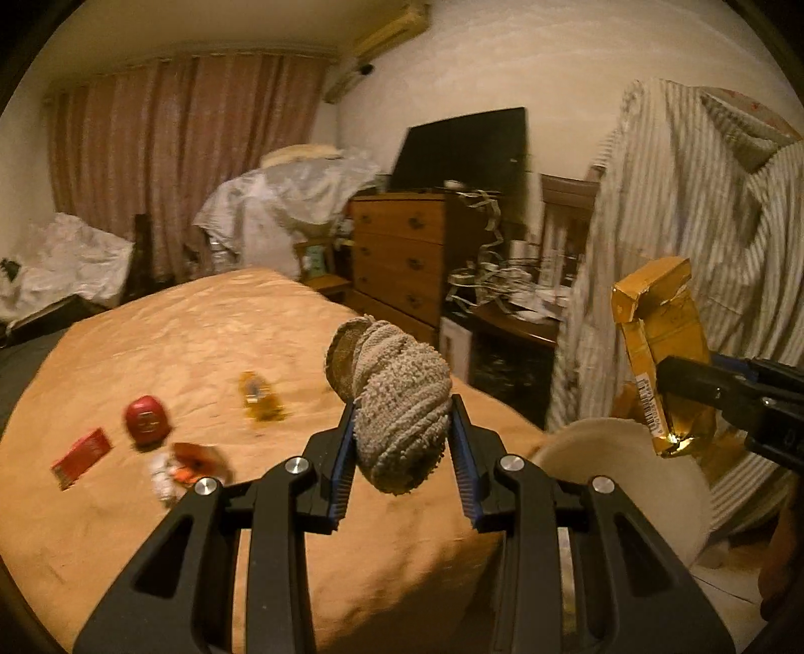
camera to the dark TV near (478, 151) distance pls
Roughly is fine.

~1.4 meters

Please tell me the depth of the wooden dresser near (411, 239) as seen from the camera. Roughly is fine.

~1.4 meters

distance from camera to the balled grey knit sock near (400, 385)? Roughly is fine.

~0.1 meters

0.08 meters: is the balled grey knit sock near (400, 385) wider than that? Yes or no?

no

